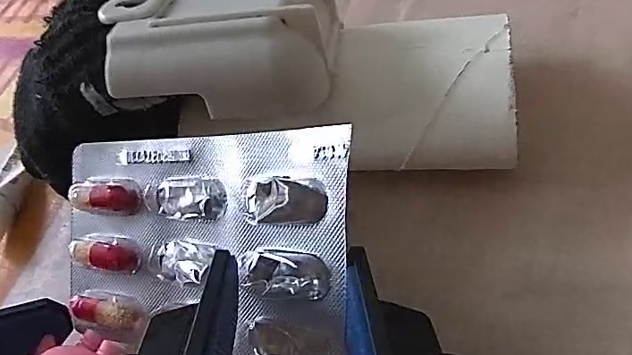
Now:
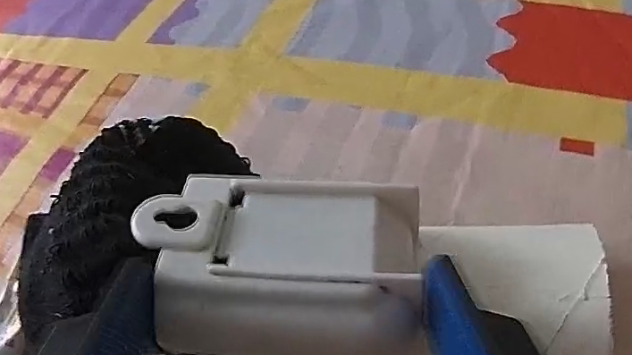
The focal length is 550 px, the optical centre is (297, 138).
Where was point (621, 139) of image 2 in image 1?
out of view
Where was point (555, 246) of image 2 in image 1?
[466, 25]
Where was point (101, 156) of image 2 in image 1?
out of view
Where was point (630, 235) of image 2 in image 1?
[562, 39]
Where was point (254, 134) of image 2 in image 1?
hidden
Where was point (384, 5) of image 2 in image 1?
out of view
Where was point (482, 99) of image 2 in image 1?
out of view
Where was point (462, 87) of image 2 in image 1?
out of view
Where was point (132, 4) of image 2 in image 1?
out of view
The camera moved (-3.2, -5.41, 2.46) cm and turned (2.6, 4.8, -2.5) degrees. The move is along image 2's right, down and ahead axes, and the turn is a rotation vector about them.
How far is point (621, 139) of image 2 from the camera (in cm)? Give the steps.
In image 1: out of view, so can't triangulate
Depth: about 18.0 cm
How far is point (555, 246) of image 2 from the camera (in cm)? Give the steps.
In image 1: (466, 25)
Lens distortion: too large to triangulate
Depth: about 13.2 cm
